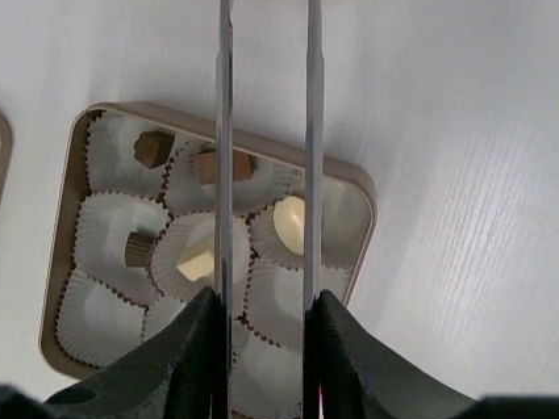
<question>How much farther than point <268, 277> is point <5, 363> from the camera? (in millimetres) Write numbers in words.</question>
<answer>Eighty millimetres.</answer>
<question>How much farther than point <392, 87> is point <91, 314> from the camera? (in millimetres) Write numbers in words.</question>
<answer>Fifty-eight millimetres.</answer>
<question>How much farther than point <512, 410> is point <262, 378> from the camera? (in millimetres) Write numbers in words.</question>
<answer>Three hundred fifteen millimetres.</answer>
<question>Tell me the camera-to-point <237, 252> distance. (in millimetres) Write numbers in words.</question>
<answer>Three hundred thirty millimetres.</answer>
